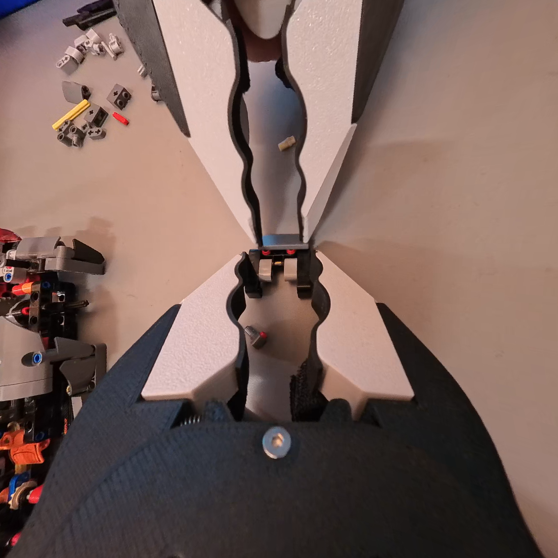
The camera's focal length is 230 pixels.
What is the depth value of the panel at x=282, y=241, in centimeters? around 14.8 cm
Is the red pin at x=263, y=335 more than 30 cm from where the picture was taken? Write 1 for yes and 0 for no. 0
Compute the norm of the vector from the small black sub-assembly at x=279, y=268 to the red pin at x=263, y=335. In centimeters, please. around 4.4 cm
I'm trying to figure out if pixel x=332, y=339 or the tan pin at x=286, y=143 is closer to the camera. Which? pixel x=332, y=339
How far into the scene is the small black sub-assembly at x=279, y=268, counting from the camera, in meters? around 0.155 m
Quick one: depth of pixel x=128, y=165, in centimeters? around 19.2 cm
